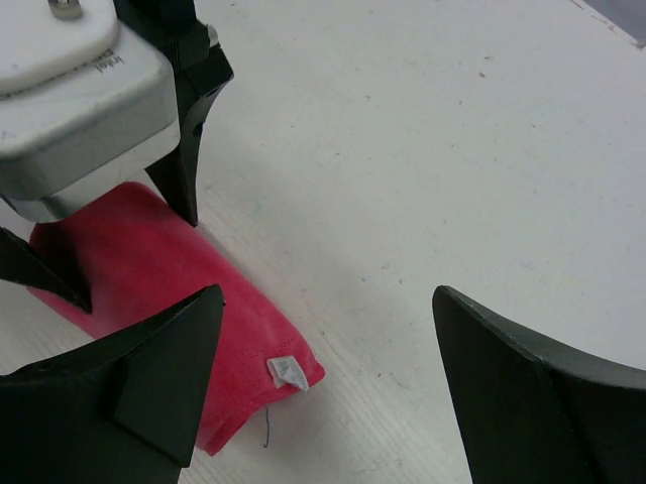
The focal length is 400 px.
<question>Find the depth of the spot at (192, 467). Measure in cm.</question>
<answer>22.4</answer>
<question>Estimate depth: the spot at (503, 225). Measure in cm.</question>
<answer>32.2</answer>
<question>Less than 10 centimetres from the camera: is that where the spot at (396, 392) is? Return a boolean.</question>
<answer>False</answer>
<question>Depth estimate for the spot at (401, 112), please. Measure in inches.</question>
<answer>13.9</answer>
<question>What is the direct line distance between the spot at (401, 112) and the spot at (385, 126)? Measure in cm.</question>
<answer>2.4</answer>
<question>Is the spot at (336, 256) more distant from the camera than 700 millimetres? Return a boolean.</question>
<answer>False</answer>
